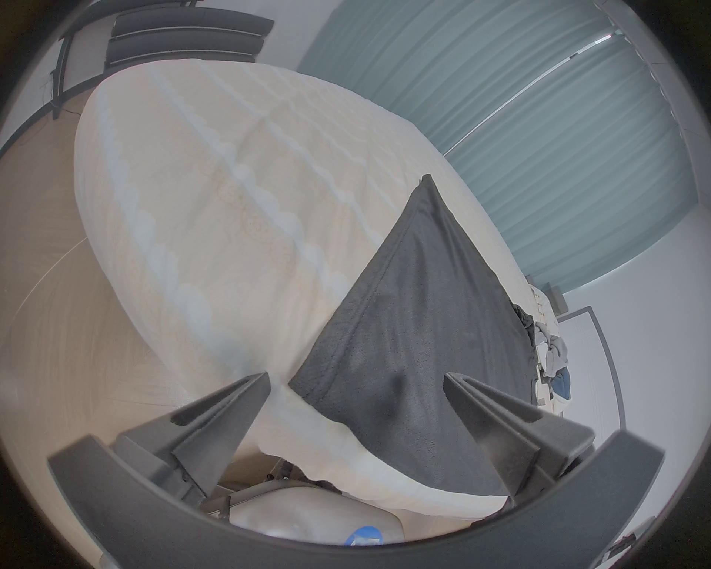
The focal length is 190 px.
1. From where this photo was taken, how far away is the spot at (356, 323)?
The estimated depth of the spot at (356, 323) from the camera is 117 mm.
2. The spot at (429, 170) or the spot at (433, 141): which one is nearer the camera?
When the spot at (429, 170) and the spot at (433, 141) are compared by distance to the camera, the closer is the spot at (429, 170).
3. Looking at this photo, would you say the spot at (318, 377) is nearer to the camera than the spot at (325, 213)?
Yep
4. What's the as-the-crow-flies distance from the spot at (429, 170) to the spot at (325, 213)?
A string stretched from the spot at (429, 170) to the spot at (325, 213) would measure 479 mm.
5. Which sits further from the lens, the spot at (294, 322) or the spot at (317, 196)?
Measured from the camera, the farther of the spot at (317, 196) and the spot at (294, 322) is the spot at (317, 196).
